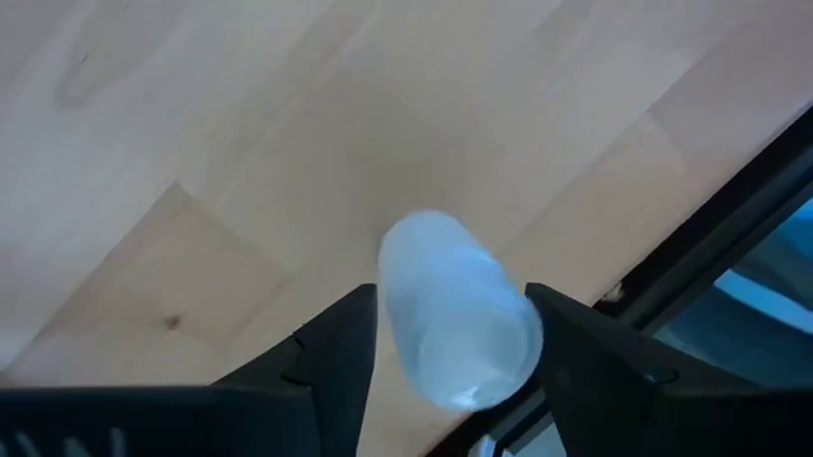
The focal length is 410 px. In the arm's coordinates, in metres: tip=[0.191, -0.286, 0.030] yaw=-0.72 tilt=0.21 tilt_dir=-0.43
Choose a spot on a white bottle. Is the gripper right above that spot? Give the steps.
White bottle: pixel (466, 324)
Spot straight below the gripper: (448, 303)
Offset right in the image ≈ -0.002 m
Offset up in the image ≈ 0.006 m (measured parallel to the ground, though from here the point appears below the landing spot)
Image right, in the arm's axes = (cos(yaw), sin(yaw)) = (cos(-0.72), sin(-0.72)) = (0.752, -0.659)
Image up, in the arm's axes = (-sin(yaw), cos(yaw)) = (0.659, 0.752)
Move = offset right × image right + offset up × image up = -0.002 × (0.752, -0.659) + 0.006 × (0.659, 0.752) = (0.002, 0.006) m
New position = tip + move = (0.191, -0.286) + (0.002, 0.006) = (0.193, -0.280) m
Length of the move = √(0.002² + 0.006²) = 0.006 m
Lined up (within 0.02 m)? 0.006 < 0.02, so yes
